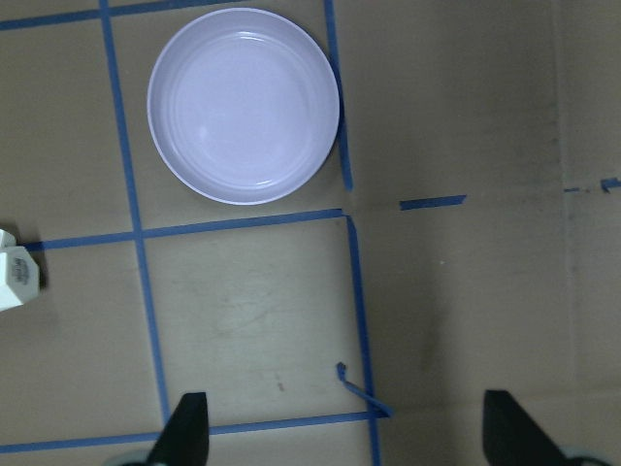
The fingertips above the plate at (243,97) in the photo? no
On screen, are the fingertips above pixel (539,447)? yes
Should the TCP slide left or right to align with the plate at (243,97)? left
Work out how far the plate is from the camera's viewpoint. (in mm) 482 millimetres
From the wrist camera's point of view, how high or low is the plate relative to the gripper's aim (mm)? up by 170 millimetres
